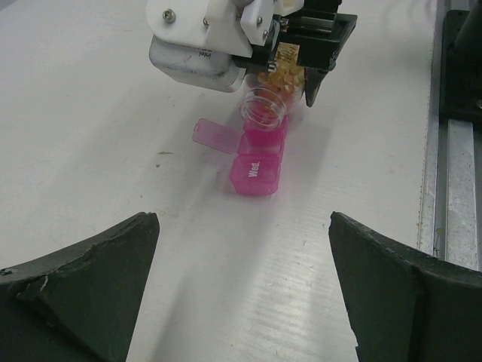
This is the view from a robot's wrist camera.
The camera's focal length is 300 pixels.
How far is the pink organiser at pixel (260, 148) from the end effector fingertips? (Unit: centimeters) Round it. 12
